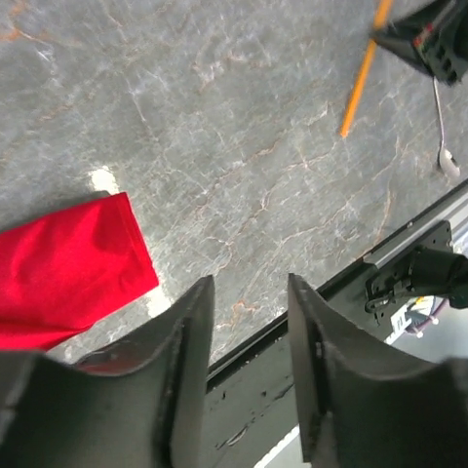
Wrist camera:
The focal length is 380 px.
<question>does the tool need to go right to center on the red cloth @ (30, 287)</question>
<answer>No</answer>
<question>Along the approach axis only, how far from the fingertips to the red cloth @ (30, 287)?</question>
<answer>Around 5.1 cm to go.</answer>
